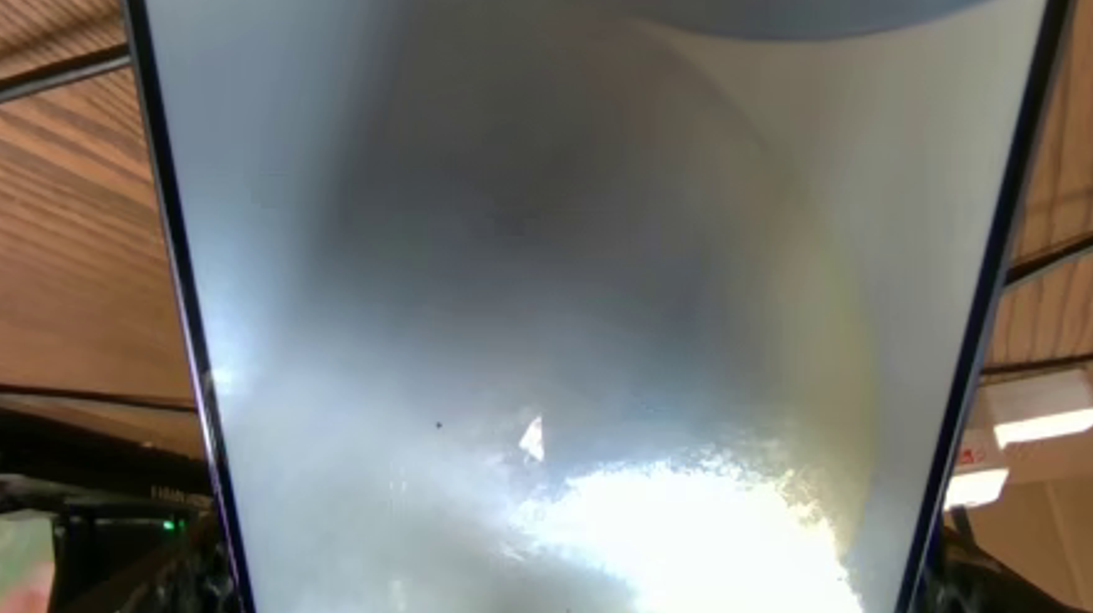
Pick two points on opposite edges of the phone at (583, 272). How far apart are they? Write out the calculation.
True size ~ 7.5 cm
Edges: (175, 272), (999, 272)
Size in pixels = 999 - 175 = 824 px
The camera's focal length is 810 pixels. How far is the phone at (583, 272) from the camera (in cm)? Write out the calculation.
Distance from the camera = focal length * true size / size in pixels = 810 * 7.5 / 824 = 7.4 cm
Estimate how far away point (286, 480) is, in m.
0.082
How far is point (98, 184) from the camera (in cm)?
21.3
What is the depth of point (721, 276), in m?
0.073
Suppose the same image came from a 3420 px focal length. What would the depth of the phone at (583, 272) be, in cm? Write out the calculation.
Distance from the camera = focal length * true size / size in pixels = 3420 * 7.5 / 824 = 31.1 cm
